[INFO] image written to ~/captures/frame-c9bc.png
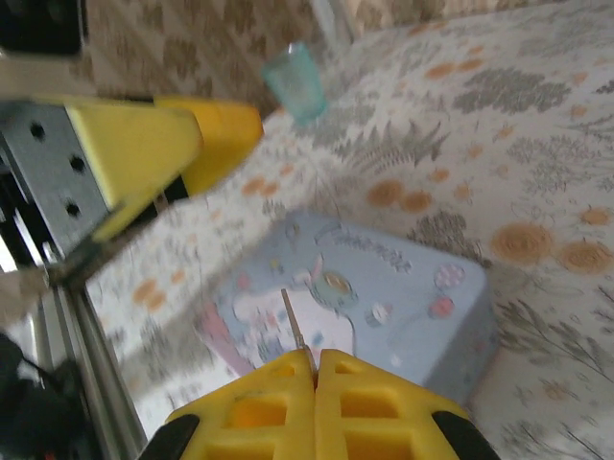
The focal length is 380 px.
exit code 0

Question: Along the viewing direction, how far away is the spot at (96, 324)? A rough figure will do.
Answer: About 0.49 meters.

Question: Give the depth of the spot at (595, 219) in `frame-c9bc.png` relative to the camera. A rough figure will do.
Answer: Looks like 0.27 meters.

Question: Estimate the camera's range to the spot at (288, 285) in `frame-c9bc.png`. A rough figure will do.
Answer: It's about 0.26 meters away.

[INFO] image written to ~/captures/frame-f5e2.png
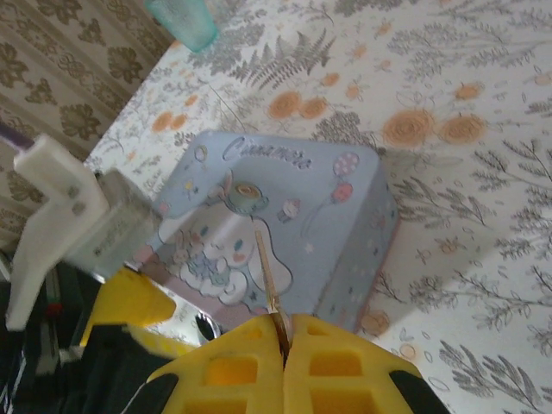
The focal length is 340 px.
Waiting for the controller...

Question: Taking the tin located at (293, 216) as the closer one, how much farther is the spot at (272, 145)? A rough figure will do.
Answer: Looks like 0.04 meters.

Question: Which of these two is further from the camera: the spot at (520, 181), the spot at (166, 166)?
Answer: It would be the spot at (166, 166).

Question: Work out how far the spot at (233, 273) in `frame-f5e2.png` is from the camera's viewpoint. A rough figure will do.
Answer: That's 0.20 meters.

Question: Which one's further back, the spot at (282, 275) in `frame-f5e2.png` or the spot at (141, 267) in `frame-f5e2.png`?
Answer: It would be the spot at (141, 267) in `frame-f5e2.png`.

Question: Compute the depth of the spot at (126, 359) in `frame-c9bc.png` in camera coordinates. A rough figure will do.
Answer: That's 0.41 meters.

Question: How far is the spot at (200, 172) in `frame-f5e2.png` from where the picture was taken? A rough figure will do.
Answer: Roughly 0.27 meters from the viewpoint.

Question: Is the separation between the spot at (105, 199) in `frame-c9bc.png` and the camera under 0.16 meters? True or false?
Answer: true

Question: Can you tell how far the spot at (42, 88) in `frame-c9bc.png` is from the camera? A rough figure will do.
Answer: It's about 0.54 meters away.

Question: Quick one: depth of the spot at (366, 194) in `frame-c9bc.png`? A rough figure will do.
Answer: Estimated at 0.41 meters.

